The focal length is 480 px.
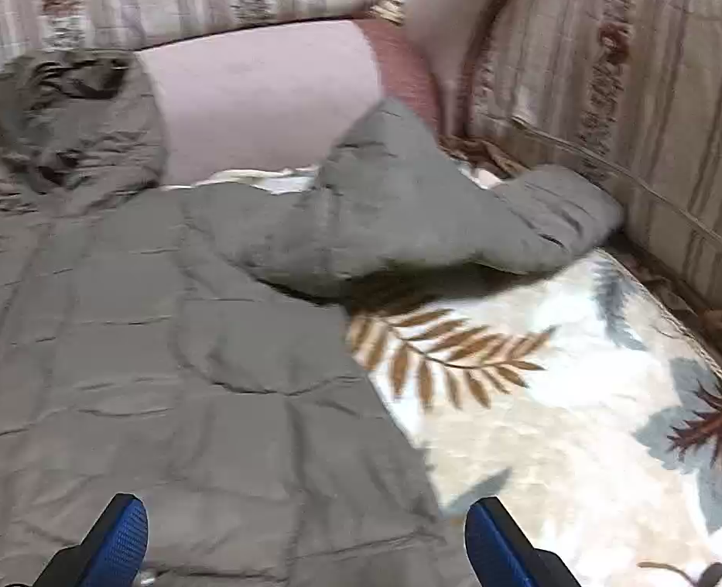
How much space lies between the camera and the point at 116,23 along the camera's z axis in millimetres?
542

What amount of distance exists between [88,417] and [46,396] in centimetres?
4.4

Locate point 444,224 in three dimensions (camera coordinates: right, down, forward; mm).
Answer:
(59, -49, 330)

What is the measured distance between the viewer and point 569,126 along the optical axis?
515mm

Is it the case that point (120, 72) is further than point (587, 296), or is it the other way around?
point (120, 72)

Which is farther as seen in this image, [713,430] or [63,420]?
[713,430]

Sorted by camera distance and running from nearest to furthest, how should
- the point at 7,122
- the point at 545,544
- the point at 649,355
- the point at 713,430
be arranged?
the point at 545,544, the point at 713,430, the point at 649,355, the point at 7,122

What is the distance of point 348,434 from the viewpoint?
21.8 cm

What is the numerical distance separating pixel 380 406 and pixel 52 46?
67.6 centimetres

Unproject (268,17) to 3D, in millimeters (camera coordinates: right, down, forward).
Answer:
(-125, -431, 633)

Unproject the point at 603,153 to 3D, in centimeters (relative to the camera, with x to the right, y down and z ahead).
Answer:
(27.4, -16.6, 47.2)

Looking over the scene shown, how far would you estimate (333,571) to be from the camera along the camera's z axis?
165 mm

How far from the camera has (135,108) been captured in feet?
1.583

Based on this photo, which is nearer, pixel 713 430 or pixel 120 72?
pixel 713 430

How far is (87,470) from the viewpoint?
202mm

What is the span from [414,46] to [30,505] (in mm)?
783

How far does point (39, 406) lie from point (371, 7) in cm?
75.8

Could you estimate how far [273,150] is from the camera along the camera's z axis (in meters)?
0.641

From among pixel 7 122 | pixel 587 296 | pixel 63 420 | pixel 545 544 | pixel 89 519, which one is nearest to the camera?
pixel 89 519

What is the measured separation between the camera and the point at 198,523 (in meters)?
0.180

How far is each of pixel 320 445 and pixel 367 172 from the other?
0.702 feet

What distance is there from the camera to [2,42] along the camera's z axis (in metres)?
0.472

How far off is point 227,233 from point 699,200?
0.431m
